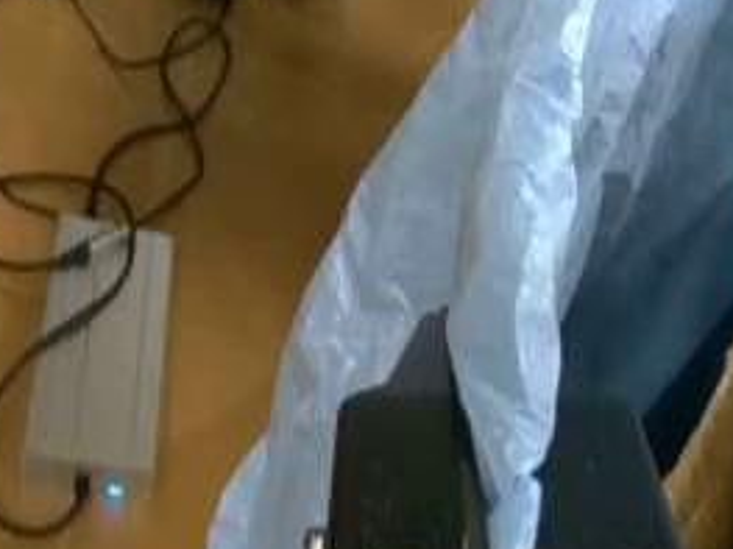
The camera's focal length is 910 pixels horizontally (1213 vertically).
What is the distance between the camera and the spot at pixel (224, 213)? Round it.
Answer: 120 centimeters
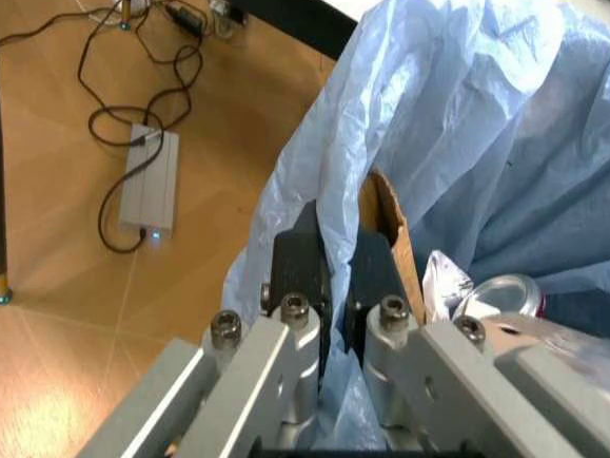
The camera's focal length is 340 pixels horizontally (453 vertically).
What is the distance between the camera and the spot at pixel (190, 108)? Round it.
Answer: 113 centimeters
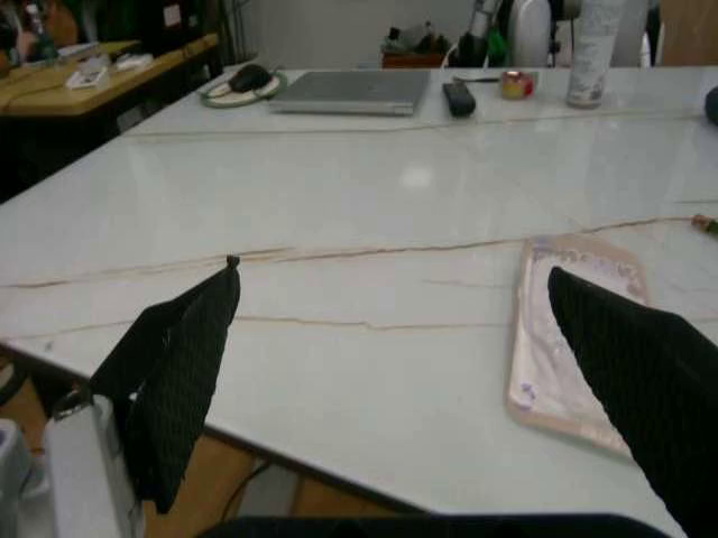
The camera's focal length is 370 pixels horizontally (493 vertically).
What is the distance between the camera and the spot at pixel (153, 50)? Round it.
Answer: 146 centimeters
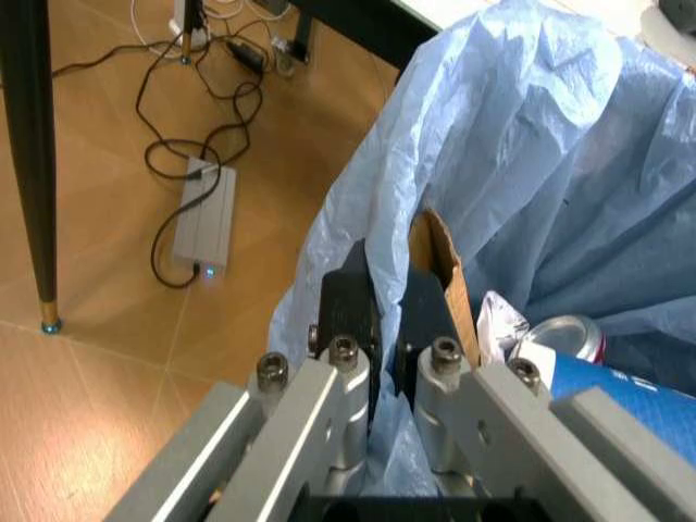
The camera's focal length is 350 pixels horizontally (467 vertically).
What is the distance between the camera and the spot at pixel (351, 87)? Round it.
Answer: 150 centimeters
